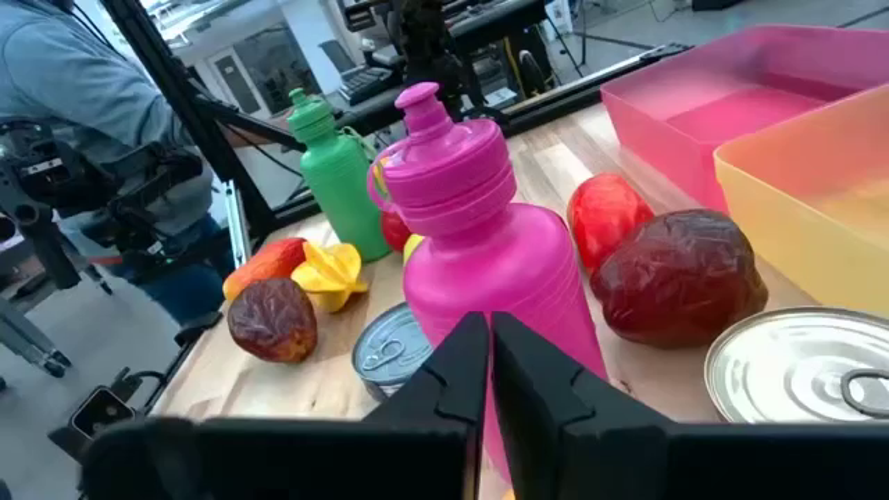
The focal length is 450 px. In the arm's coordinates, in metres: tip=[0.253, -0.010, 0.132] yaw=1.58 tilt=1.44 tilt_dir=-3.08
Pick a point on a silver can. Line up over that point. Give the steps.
Silver can: at (798, 360)
Where the gripper would land: below the picture
Error right in the picture ≈ 0.110 m
Error up in the picture ≈ 0.062 m
Picture right, in the arm's axes = (cos(yaw), sin(yaw)) = (cos(1.58), sin(1.58)) = (-0.009, 1.000)
Picture up, in the arm's axes = (-sin(yaw), cos(yaw)) = (-1.000, -0.009)
Move = error right × picture right + error up × picture up = 0.110 × (-0.009, 1.000) + 0.062 × (-1.000, -0.009) = (-0.063, 0.109) m
Goal = tip + move = (0.253, -0.010) + (-0.063, 0.109) = (0.190, 0.099) m
Distance to move = √((-0.063)² + 0.109²) = 0.126 m
Lined up already (within 0.02 m)? 0.126 ≥ 0.02, so no
